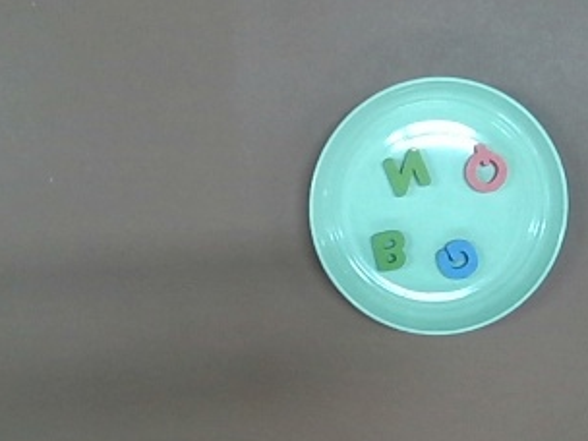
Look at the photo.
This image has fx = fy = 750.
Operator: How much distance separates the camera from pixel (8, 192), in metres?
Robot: 0.628 m.
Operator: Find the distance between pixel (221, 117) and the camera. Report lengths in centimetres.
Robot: 60.4 cm.
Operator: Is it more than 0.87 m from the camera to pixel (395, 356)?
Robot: No.
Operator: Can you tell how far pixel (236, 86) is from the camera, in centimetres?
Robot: 60.0 cm.
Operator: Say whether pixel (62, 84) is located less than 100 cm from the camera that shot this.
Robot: Yes.
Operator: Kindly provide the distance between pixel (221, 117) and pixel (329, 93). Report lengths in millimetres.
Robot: 87 mm.
